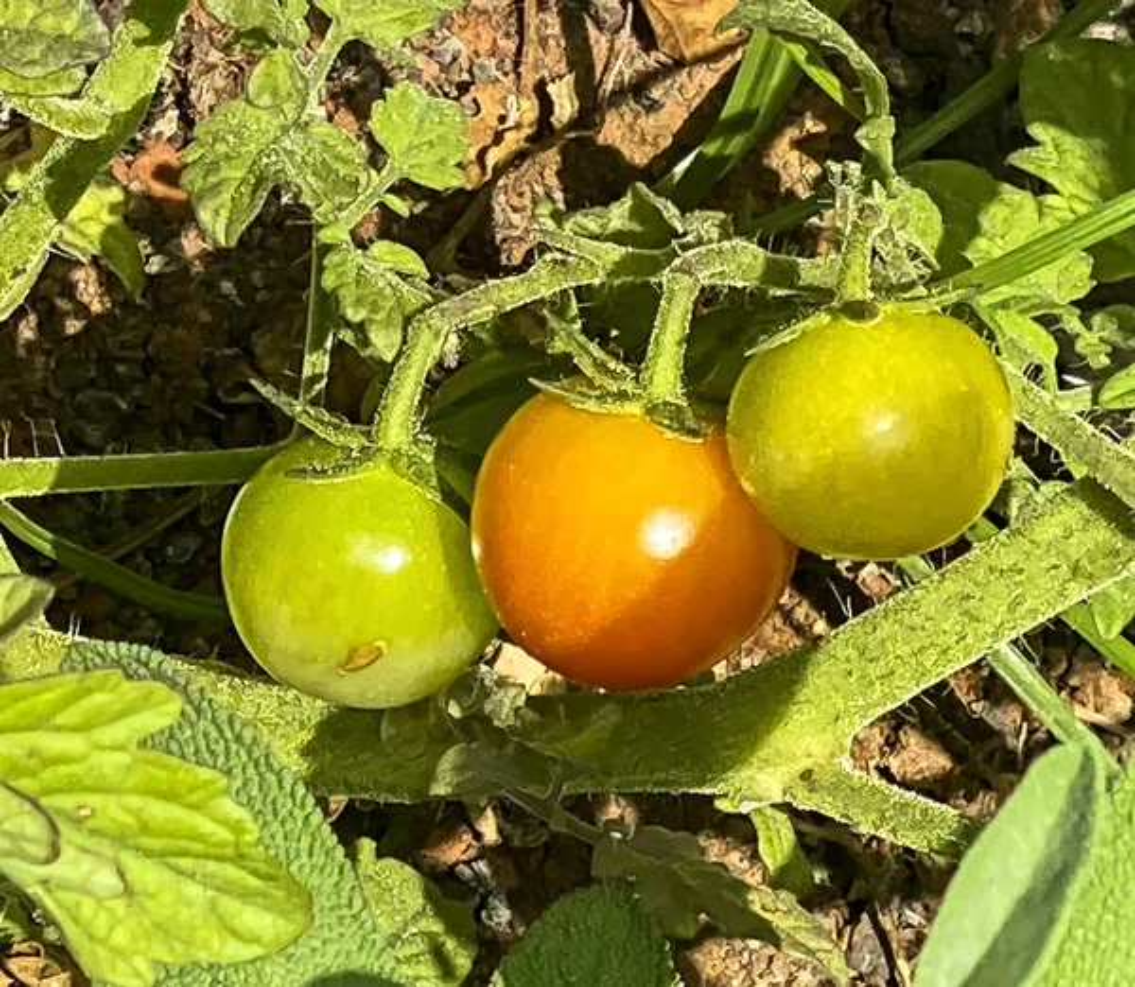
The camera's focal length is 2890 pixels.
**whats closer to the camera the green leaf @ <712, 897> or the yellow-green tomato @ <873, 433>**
yellow-green tomato

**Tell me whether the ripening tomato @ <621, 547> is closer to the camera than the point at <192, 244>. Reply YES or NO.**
YES

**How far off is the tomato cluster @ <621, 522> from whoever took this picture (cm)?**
24.5

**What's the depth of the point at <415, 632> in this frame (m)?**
0.252

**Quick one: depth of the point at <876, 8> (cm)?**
34.6

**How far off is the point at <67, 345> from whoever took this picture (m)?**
0.339

